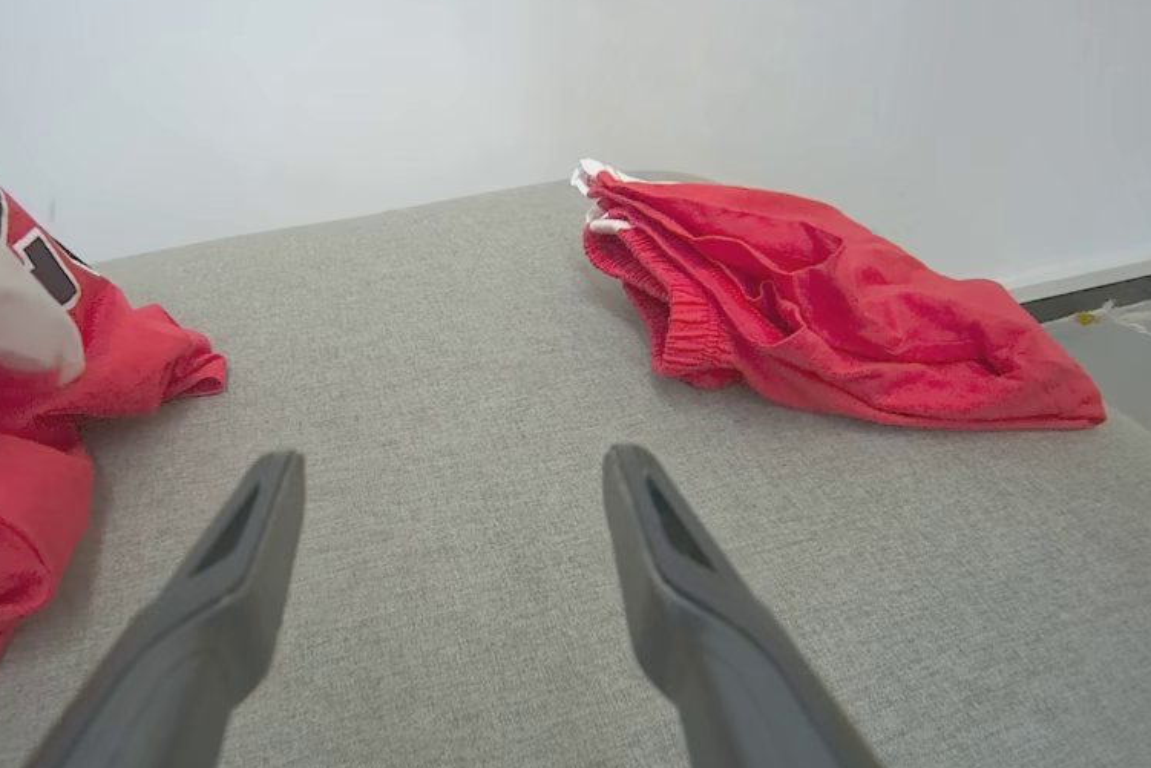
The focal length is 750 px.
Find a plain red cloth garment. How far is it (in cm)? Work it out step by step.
Position in the image: (790, 304)
Edge pixels: (588, 256), (1076, 363)
Apparent size = √((1076 − 588)² + (363 − 256)²) = 500 px
Actual size ≈ 18.8 cm
Depth = focal length × actual size / apparent size = 750 × 18.8 / 500 = 28.2 cm
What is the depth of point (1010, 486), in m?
0.252
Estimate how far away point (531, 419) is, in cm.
28.7
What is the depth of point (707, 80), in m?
0.672
